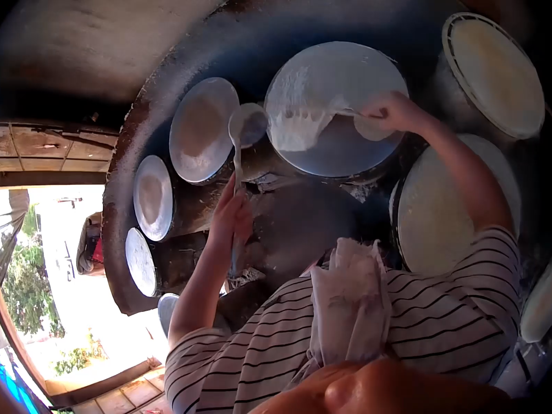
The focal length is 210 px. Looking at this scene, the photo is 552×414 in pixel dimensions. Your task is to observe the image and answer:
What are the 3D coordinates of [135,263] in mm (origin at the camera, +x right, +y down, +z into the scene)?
(-757, 311, 941)

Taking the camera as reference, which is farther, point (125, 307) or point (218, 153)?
point (125, 307)

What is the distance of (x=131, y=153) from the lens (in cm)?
87.5

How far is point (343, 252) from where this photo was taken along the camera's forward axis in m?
0.32

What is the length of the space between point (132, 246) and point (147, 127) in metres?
0.64

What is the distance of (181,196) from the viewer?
0.77 meters

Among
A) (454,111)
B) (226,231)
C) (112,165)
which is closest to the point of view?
(226,231)

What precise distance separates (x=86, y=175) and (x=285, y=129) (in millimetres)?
2627

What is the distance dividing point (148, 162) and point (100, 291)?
1.33m

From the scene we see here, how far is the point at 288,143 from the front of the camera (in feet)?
1.62

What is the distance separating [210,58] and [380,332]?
95.6cm

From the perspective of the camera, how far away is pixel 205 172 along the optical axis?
0.65 meters

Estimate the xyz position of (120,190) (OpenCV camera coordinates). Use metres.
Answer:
(-0.873, -0.083, 0.953)

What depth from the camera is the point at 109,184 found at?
2.832 feet

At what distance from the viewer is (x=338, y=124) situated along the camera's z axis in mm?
446

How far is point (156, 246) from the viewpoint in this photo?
0.86 metres

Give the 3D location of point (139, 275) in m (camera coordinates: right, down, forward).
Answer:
(-0.731, 0.376, 0.927)

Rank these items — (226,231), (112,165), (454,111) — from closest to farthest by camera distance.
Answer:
(226,231) → (454,111) → (112,165)

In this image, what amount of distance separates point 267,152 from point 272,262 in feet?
3.52

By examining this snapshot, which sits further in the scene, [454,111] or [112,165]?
[112,165]

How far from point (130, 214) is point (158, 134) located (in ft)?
1.95

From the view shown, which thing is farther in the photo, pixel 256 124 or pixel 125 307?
pixel 125 307

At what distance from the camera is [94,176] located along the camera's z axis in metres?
1.80
